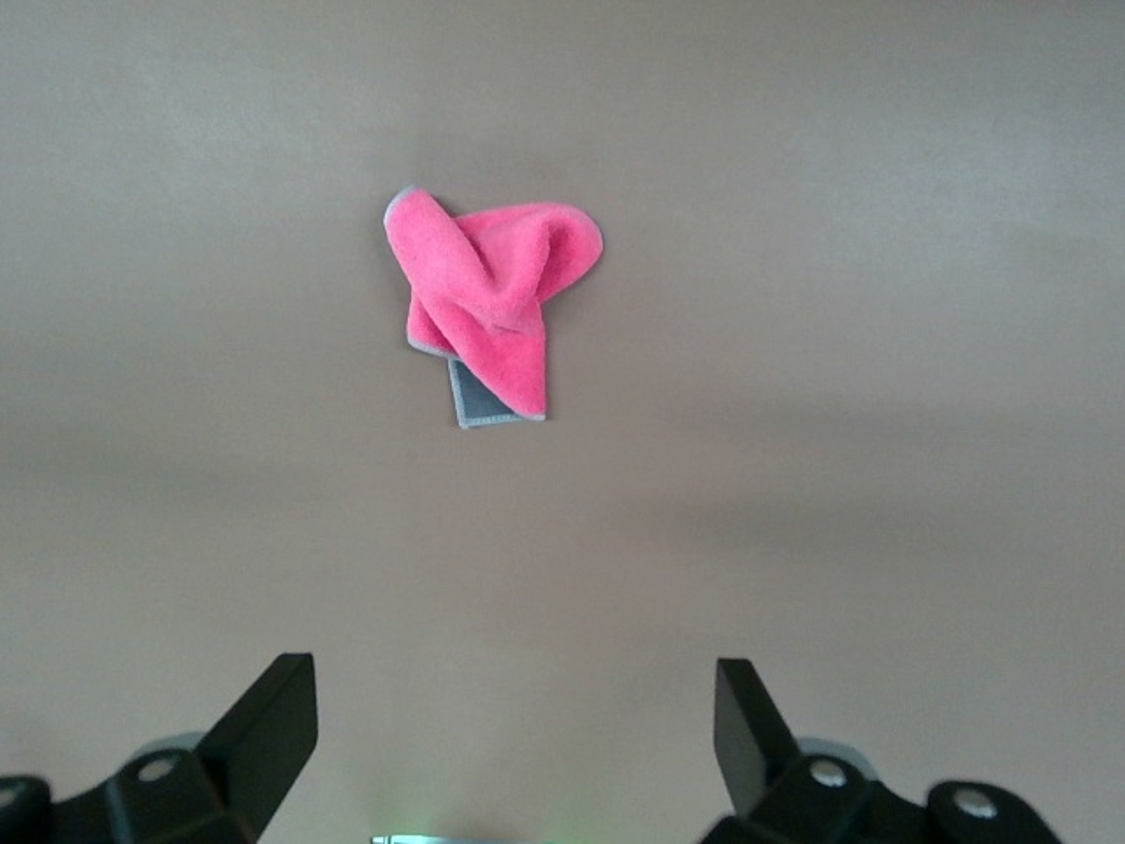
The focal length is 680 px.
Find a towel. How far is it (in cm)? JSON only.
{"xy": [482, 271], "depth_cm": 47.3}
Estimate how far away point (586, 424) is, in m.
0.56
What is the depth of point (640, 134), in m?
0.50
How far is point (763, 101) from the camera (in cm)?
50.0
